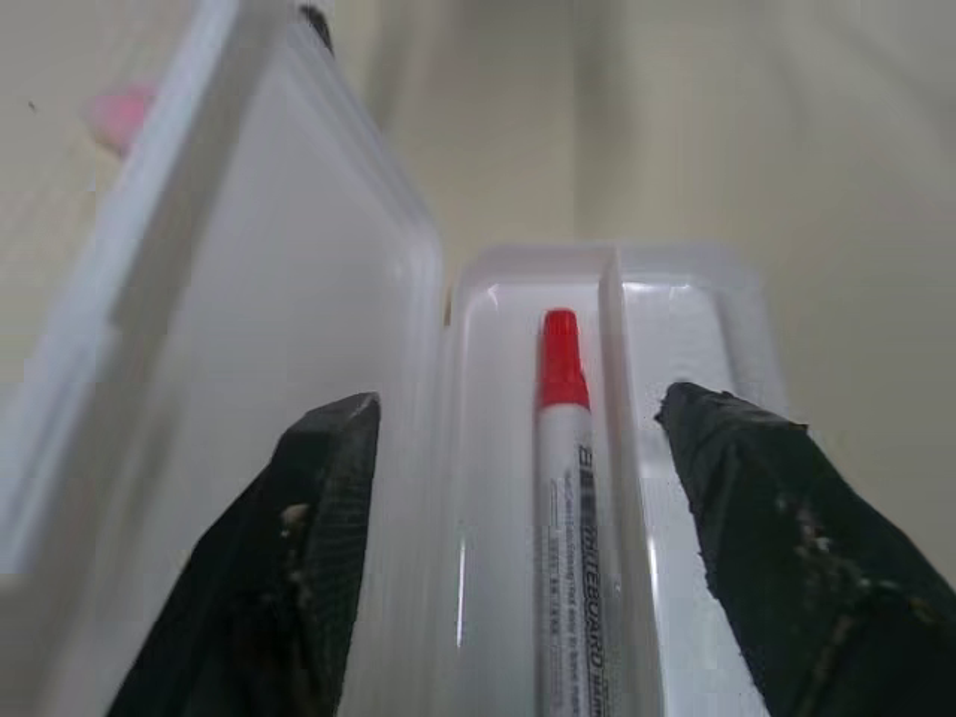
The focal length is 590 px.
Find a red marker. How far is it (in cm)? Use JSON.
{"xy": [572, 680], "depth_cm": 12.6}
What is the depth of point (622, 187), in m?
0.198
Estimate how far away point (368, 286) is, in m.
0.140
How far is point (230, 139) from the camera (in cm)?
9.7
